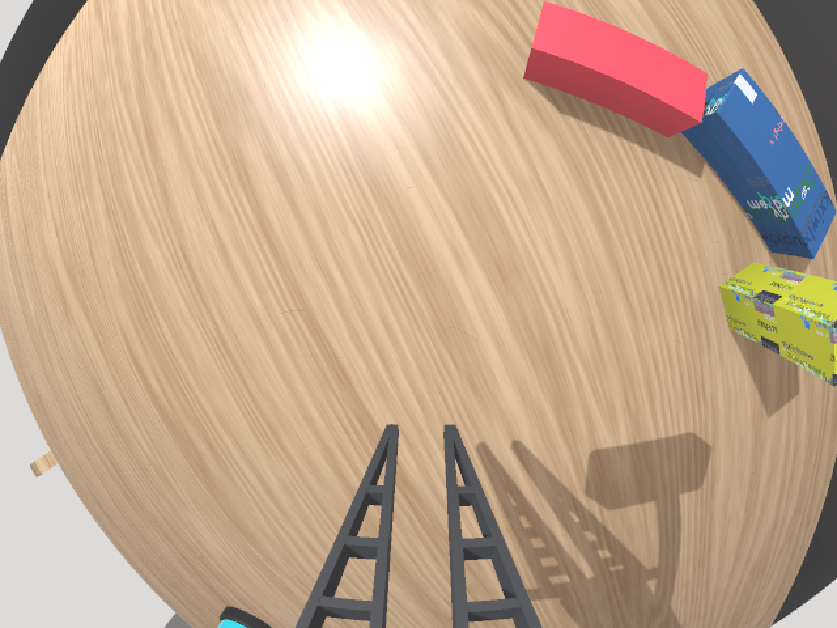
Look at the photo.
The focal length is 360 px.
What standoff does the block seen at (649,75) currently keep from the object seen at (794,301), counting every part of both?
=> Approx. 8.5 cm
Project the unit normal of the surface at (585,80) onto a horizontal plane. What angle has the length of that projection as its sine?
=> Approx. 90°
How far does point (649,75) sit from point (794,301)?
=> Approx. 11.7 cm
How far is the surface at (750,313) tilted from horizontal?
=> Approx. 90°
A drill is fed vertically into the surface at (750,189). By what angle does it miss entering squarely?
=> Approx. 90°
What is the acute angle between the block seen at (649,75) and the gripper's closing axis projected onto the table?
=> Approx. 16°
